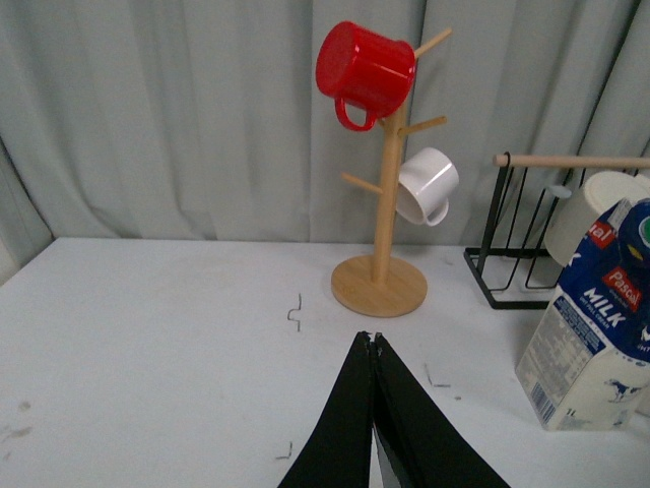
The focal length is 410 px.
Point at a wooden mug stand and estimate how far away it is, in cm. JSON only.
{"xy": [378, 285], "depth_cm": 52.6}
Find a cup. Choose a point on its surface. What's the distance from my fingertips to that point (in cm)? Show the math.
Where the fingertips would meet: at (360, 336), depth ≈ 10.2 cm
Cup: at (428, 177), depth ≈ 46.5 cm
Forward = object depth - fingertip depth = 46.5 - 10.2 = 36.3 cm
Right of the fingertips ≈ 10.9 cm
Down from the fingertips ≈ -10.5 cm
Straight-line distance = √(forward² + right² + down²) = √(36.3² + 10.9² + (-10.5)²) = 39.3 cm
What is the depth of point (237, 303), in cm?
51.4
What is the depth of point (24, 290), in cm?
53.3
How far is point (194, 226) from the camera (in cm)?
62.4
